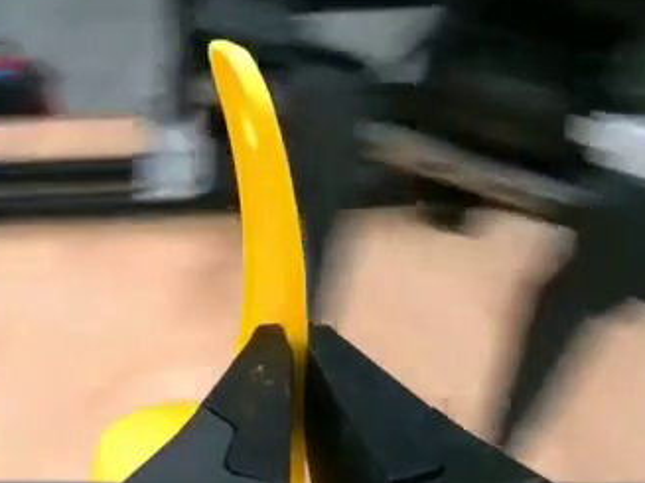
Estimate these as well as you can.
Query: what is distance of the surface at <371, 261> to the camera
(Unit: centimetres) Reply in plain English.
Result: About 49.9 cm from the camera.
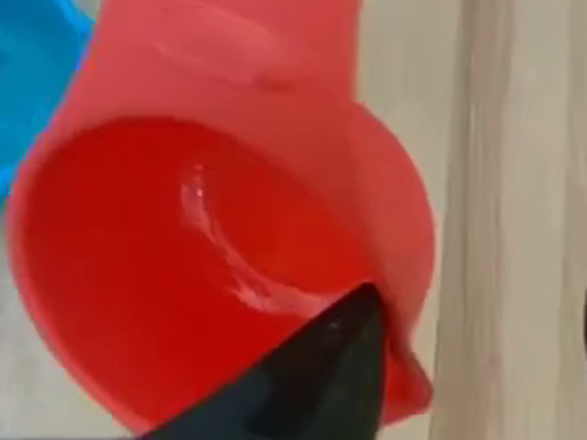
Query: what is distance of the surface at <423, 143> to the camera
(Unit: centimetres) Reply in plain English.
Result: About 22.4 cm from the camera.
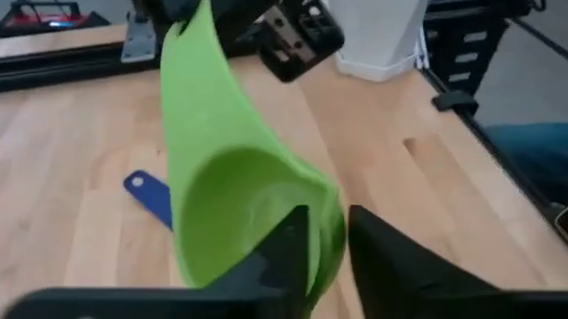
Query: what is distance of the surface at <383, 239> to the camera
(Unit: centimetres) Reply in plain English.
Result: About 7.9 cm from the camera.
